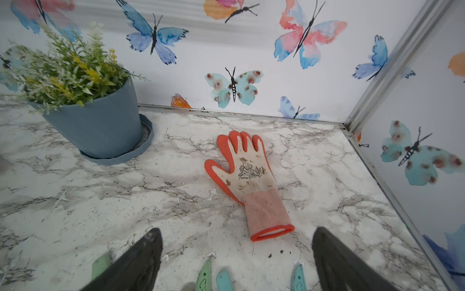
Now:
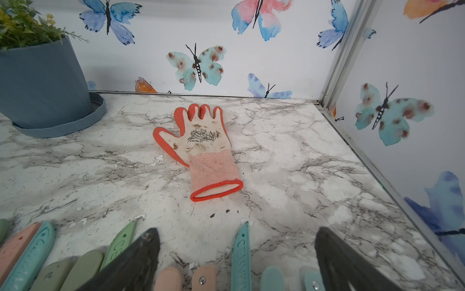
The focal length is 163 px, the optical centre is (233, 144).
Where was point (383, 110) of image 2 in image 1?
[412, 151]
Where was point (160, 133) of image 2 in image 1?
[213, 168]
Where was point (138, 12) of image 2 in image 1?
[184, 36]
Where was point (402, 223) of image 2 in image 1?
[427, 270]
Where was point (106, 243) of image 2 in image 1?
[190, 279]
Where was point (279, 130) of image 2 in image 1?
[313, 162]
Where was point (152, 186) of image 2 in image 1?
[214, 223]
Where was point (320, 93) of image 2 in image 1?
[347, 117]
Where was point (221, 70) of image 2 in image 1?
[255, 92]
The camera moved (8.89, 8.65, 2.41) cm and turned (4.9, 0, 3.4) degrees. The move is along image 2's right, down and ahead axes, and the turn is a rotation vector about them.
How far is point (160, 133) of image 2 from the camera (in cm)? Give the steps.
In image 1: (213, 168)
Lens distortion: small
With the camera's turn undone = (213, 168) rotated by (-4.9, 0, -3.4) degrees = (215, 184)
Shift in x = 215 - 160 = 55 px
Pixels from centre = 215 - 233 = -18 px
Depth = (focal length × move right - pixels from centre × move ahead) / shift = (163 × 8.89 - (-18) × 2.41) / 55 = (1449.07 - (-43.38)) / 55 = 1492.45 / 55 = 27.1 cm
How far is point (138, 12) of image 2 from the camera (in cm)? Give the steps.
In image 1: (184, 36)
Lens distortion: small, but non-square pixels can throw off triangulation
Estimated depth ≈ 35.7 cm
